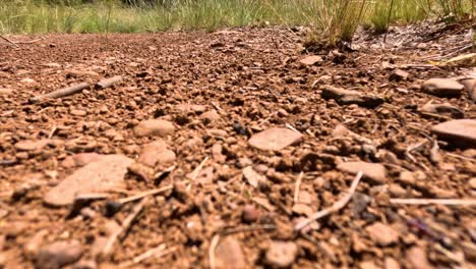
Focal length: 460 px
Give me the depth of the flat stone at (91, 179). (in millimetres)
The flat stone at (91, 179) has a depth from the camera of 332 mm.
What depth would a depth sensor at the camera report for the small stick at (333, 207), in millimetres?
Relative to the camera, the small stick at (333, 207) sits at a depth of 307 mm.
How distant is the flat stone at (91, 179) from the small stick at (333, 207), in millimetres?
The straight-line distance between the small stick at (333, 207) and the flat stone at (91, 179) is 172 mm.
